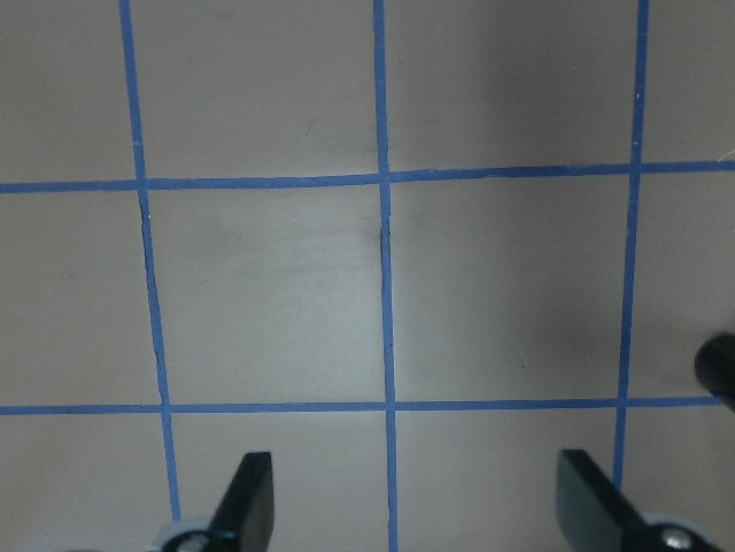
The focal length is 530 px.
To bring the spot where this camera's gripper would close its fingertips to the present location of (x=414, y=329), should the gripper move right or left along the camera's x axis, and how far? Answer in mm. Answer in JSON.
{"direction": "right", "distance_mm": 31}

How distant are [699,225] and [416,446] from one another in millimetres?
362

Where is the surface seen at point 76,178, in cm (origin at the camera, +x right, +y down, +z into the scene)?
(-29.7, -9.7, 53.2)

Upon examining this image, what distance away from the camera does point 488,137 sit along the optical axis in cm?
51.1

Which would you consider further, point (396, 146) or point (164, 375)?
point (164, 375)

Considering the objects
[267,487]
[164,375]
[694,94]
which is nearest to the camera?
[267,487]

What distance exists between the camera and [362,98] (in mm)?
508

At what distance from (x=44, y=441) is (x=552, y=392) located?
1.820 ft

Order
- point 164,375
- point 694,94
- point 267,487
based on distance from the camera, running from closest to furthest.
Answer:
point 267,487 < point 694,94 < point 164,375

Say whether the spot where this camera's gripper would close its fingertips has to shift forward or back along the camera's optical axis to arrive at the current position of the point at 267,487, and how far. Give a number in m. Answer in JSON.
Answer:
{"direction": "back", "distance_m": 0.020}

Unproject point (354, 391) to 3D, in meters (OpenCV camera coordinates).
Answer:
(-0.019, 0.123, 0.561)

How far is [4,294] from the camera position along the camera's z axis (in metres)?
0.56

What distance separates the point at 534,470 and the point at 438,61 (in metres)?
0.43

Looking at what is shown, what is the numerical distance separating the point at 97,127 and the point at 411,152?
0.31 meters

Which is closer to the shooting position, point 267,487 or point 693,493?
point 267,487

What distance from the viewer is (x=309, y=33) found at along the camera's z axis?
0.50m

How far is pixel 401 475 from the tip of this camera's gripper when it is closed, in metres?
0.45

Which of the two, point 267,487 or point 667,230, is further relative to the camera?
point 667,230

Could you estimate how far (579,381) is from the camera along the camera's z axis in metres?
0.55

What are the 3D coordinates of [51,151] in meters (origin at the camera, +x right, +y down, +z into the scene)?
(-0.321, -0.124, 0.528)

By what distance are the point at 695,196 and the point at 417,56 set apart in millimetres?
300

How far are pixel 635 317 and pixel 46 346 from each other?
615 millimetres

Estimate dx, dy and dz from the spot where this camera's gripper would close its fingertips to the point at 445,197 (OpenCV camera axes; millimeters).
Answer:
(59, -135, 362)

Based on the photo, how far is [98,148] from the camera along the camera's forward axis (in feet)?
1.73

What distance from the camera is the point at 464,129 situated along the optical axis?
510 millimetres

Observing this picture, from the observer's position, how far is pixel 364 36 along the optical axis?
498mm

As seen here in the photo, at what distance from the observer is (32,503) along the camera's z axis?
0.60 m
